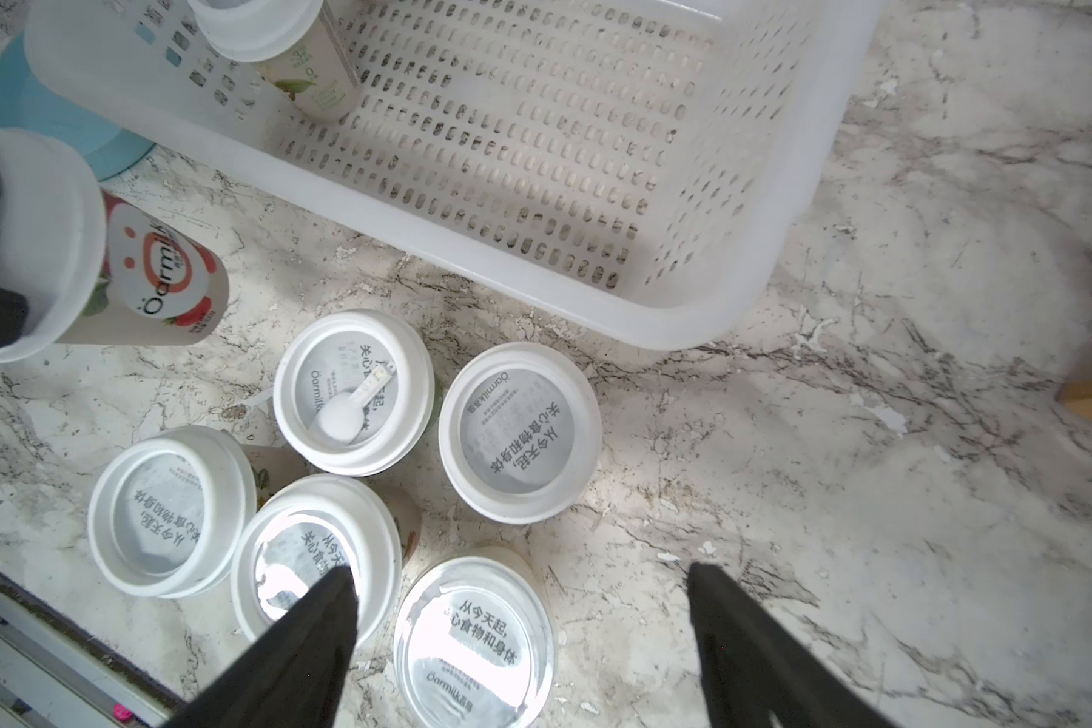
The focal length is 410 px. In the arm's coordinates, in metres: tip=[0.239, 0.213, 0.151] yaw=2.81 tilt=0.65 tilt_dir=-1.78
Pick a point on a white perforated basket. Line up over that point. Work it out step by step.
White perforated basket: pixel (558, 290)
Spot straight below the gripper: (531, 530)
Gap right in the picture ≈ 0.011 m
Gap up in the picture ≈ 0.083 m
Picture right, in the arm's axes = (cos(yaw), sin(yaw)) = (cos(2.81), sin(2.81)) = (-0.946, 0.326)
Picture up, in the arm's axes = (-sin(yaw), cos(yaw)) = (-0.326, -0.946)
Move = gap right × picture right + gap up × picture up = 0.011 × (-0.946, 0.326) + 0.083 × (-0.326, -0.946) = (-0.037, -0.075) m
Goal = tip + move = (0.239, 0.213) + (-0.037, -0.075) = (0.202, 0.138) m
Distance to move = √((-0.037)² + (-0.075)²) = 0.084 m
Lined up before the move (within 0.02 m)? 0.084 ≥ 0.02, so no
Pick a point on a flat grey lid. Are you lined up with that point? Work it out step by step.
Flat grey lid: pixel (475, 643)
Spot straight below the gripper: (531, 530)
Gap right in the picture ≈ -0.024 m
Gap up in the picture ≈ -0.046 m
Picture right, in the arm's axes = (cos(yaw), sin(yaw)) = (cos(2.81), sin(2.81)) = (-0.946, 0.326)
Picture up, in the arm's axes = (-sin(yaw), cos(yaw)) = (-0.326, -0.946)
Move = gap right × picture right + gap up × picture up = -0.024 × (-0.946, 0.326) + (-0.046) × (-0.326, -0.946) = (0.038, 0.036) m
Goal = tip + move = (0.239, 0.213) + (0.038, 0.036) = (0.277, 0.249) m
Distance to move = √(0.038² + 0.036²) = 0.052 m
Lined up (within 0.02 m)? 0.052 ≥ 0.02, so no
